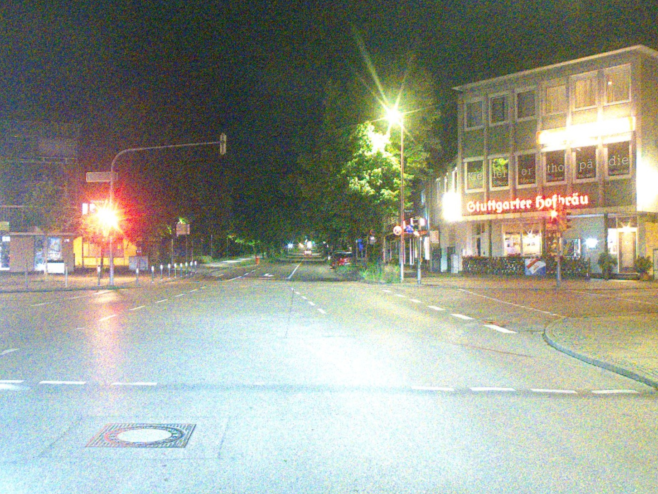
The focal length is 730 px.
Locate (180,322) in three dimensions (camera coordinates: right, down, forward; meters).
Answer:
(-3.15, 1.52, 15.38)

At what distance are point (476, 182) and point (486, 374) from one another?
3221 centimetres

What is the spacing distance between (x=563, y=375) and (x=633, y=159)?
2739 centimetres

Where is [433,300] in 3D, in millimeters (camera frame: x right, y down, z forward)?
(3420, 1672, 24297)

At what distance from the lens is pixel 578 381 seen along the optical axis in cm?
909

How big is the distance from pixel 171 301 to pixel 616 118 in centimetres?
2343

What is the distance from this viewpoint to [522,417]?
276 inches

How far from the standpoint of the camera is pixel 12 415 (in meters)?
6.64

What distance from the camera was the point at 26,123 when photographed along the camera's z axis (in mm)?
50571

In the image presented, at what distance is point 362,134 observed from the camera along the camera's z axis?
37.8m

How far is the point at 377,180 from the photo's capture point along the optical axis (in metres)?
39.0

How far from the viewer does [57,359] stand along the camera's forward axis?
33.0ft

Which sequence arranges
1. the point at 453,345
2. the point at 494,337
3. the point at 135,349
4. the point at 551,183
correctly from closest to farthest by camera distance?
1. the point at 135,349
2. the point at 453,345
3. the point at 494,337
4. the point at 551,183

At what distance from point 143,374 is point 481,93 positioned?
34.2 m

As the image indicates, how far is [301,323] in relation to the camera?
1582 centimetres

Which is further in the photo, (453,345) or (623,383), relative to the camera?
(453,345)

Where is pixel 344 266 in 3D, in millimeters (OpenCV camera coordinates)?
(1230, 1448, 57682)

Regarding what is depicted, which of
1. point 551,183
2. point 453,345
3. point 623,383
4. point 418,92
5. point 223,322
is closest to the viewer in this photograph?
point 623,383

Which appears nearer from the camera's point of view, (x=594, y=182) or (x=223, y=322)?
(x=223, y=322)

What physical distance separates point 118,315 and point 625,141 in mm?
28048

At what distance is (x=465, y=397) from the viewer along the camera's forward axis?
312 inches

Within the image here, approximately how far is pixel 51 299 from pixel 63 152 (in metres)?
30.9

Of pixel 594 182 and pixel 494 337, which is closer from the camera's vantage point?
pixel 494 337
